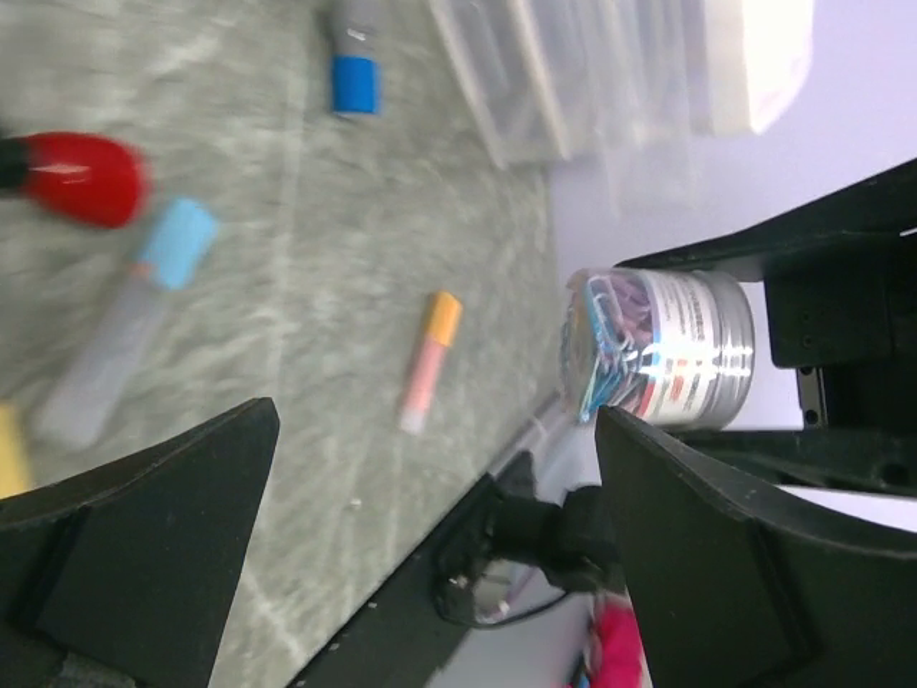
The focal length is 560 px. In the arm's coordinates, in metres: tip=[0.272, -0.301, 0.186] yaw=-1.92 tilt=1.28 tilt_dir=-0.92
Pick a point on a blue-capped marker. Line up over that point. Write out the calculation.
Blue-capped marker: pixel (78, 409)
Going straight down, the gripper lands at: (104, 396)
Error right in the image: about -0.009 m
Error up in the image: about -0.004 m
Image right, in the arm's axes = (cos(yaw), sin(yaw)) = (cos(-1.92), sin(-1.92)) = (-0.342, -0.940)
Image up, in the arm's axes = (-sin(yaw), cos(yaw)) = (0.940, -0.342)
Move = error right * image right + error up * image up = -0.009 * (-0.342, -0.940) + (-0.004) * (0.940, -0.342) = (-0.001, 0.010) m
Goal = tip + move = (0.272, -0.301) + (-0.001, 0.010) = (0.271, -0.291) m
Distance to move = sqrt((-0.001)^2 + 0.010^2) = 0.010 m
Lined up to begin with (within 0.02 m)? 0.010 < 0.02, so yes
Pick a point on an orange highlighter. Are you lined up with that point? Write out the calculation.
Orange highlighter: pixel (440, 328)
Going straight down, the gripper lands at: (104, 396)
Error right in the image: about 0.252 m
Error up in the image: about 0.048 m
Image right, in the arm's axes = (cos(yaw), sin(yaw)) = (cos(-1.92), sin(-1.92)) = (-0.342, -0.940)
Image up, in the arm's axes = (-sin(yaw), cos(yaw)) = (0.940, -0.342)
Move = error right * image right + error up * image up = 0.252 * (-0.342, -0.940) + 0.048 * (0.940, -0.342) = (-0.041, -0.253) m
Goal = tip + move = (0.272, -0.301) + (-0.041, -0.253) = (0.231, -0.554) m
Distance to move = sqrt((-0.041)^2 + (-0.253)^2) = 0.256 m
Lined up (within 0.02 m)? 0.256 >= 0.02, so no
